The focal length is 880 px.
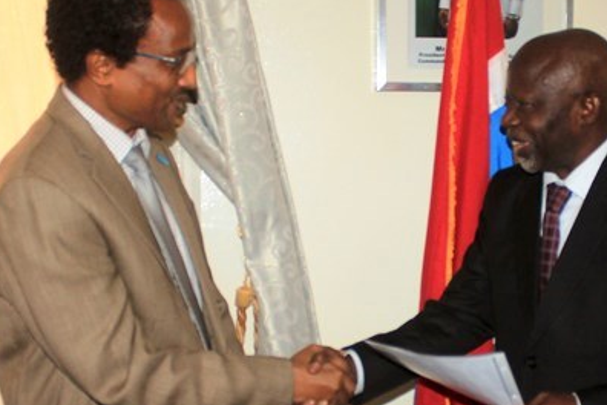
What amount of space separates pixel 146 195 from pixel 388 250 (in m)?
1.00

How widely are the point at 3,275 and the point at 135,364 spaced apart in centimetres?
28

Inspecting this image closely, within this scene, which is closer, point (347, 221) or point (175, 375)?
point (175, 375)

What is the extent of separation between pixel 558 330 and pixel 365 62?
1101 millimetres

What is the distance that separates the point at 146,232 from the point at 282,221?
75 cm

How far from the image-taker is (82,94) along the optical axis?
1761 mm

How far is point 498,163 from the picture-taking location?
93.9 inches

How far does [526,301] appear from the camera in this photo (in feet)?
6.17

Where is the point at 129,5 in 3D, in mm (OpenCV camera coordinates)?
(-321, -365, 1707)

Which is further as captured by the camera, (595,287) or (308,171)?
(308,171)

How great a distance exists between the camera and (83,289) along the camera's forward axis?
1563mm

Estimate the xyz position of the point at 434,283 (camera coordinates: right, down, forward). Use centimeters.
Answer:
(35, 22, 233)

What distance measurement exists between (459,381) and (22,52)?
1.51 m

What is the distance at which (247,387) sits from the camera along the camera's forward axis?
169 cm

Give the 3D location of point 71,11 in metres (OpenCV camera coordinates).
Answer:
(-0.43, -0.35, 1.72)

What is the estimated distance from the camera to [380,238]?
2613 mm

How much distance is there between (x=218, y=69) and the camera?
7.76 feet

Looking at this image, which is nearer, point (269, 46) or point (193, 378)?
point (193, 378)

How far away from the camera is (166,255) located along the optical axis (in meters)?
1.79

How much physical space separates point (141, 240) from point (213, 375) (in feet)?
0.94

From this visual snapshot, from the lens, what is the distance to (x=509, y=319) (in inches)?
75.7
